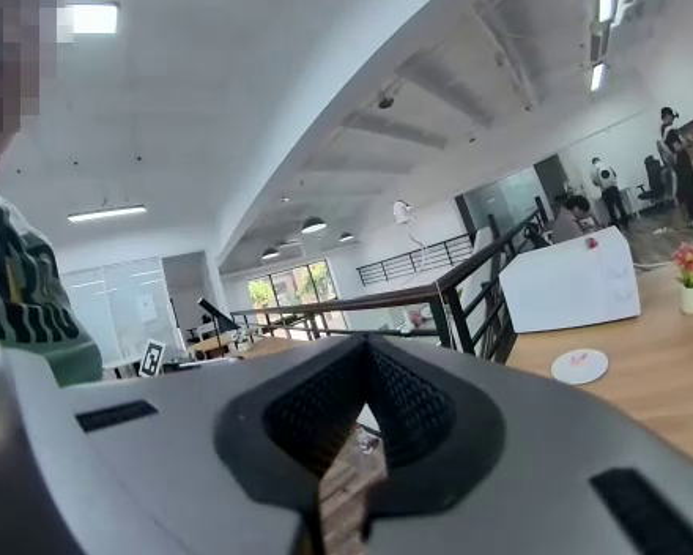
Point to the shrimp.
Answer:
(578, 363)

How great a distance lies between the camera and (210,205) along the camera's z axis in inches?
182.58

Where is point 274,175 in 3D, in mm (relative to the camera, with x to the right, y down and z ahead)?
(-647, -866, 1926)

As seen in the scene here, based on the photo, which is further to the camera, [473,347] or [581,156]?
[581,156]

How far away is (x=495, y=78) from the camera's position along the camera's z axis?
9.180 feet

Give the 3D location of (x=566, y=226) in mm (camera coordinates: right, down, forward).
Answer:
(2124, -391, 1726)

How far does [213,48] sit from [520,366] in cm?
339.8

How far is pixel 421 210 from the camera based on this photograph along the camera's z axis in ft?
23.578

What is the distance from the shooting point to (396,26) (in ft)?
2.230

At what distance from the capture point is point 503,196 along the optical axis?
6139 millimetres

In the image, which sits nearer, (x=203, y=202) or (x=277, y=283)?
(x=203, y=202)

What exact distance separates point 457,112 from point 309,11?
4.442m

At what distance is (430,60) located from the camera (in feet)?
7.694

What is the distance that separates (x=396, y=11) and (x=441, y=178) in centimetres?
658.2

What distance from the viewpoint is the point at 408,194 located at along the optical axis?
733.9 cm

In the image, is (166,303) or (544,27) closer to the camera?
(544,27)

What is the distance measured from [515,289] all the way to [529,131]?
6.321 meters

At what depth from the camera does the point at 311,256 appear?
7.203 meters
